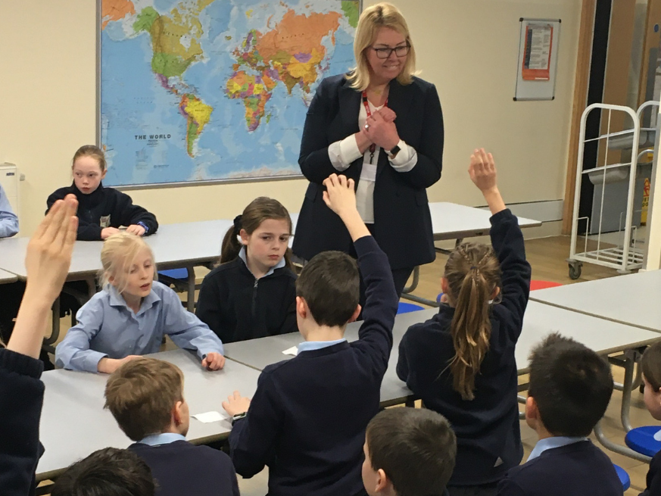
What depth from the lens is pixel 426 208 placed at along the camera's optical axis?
3392 millimetres

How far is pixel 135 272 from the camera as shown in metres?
3.01

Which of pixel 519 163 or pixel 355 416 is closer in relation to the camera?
pixel 355 416

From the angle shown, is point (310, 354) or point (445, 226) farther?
point (445, 226)

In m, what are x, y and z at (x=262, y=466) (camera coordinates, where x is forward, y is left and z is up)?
(2.29, 0.16, -0.50)

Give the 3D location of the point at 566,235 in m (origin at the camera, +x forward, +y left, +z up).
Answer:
(8.62, -2.06, 0.11)

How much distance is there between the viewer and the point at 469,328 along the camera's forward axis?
2535mm

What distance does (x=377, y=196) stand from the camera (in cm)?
331

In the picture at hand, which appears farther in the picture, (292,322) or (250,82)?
(250,82)

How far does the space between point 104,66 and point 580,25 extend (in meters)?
4.17

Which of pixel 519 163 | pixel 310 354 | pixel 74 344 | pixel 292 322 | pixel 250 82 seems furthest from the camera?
pixel 519 163

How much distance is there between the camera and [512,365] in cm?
267

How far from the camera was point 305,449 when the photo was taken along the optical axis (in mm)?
2211

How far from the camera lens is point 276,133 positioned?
691 centimetres

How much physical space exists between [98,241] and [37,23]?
71.2 inches

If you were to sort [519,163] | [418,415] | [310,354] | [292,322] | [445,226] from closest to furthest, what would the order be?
1. [418,415]
2. [310,354]
3. [292,322]
4. [445,226]
5. [519,163]

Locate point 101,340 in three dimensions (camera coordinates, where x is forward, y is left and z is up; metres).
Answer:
(3.03, 0.69, -0.28)

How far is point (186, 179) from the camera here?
6.54 meters

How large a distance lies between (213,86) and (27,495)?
17.1 feet

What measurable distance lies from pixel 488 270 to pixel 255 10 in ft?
14.5

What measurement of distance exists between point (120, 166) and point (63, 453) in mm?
4145

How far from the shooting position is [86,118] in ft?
19.8

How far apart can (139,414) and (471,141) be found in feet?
20.9
